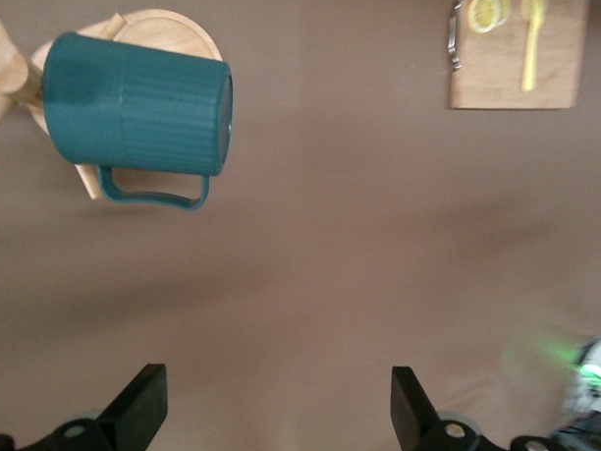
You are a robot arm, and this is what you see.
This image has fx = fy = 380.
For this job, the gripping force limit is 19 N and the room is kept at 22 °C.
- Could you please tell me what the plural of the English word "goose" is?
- Geese
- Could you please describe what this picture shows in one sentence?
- A mug with a ribbed side rests against a light wooden stand on a brown surface, with part of a wooden board bearing lemon slices at the top right and two dark gripper fingers at the bottom.
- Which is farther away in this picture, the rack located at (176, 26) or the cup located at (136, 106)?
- The rack.
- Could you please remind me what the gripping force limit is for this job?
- 19 N
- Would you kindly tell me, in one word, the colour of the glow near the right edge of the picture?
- Green
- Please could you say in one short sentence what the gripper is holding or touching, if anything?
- The gripper is not holding or touching anything.
